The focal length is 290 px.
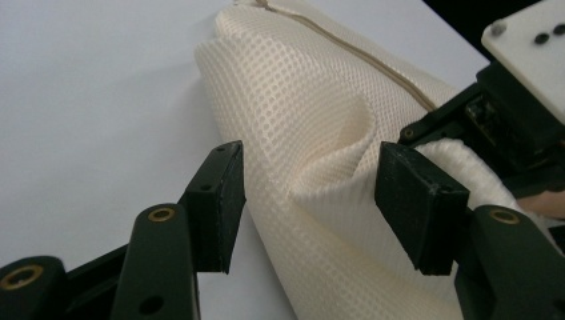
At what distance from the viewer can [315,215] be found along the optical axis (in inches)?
6.13

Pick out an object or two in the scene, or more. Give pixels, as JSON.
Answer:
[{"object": "mesh bag", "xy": [300, 86]}]

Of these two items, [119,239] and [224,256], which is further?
[119,239]

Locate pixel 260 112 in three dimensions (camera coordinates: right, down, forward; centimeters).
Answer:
(-1.3, -2.8, 17.0)

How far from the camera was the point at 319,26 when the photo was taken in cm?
28.2

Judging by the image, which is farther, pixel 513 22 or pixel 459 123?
pixel 459 123

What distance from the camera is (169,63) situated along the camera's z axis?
21.5cm

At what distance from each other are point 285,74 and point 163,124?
0.293 ft

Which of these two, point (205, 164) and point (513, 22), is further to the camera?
point (513, 22)

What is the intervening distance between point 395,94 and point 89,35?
240mm

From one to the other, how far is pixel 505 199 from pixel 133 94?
0.691 feet

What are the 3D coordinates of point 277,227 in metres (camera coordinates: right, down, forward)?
(-0.003, 0.037, 0.162)

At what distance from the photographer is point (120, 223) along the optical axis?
16.5 centimetres

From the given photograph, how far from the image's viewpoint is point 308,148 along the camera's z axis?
0.184m

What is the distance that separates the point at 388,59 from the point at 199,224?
277mm

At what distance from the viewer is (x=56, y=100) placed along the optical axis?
17.7 cm

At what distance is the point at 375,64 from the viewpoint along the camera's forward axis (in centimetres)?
28.1

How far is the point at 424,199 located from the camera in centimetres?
7.5
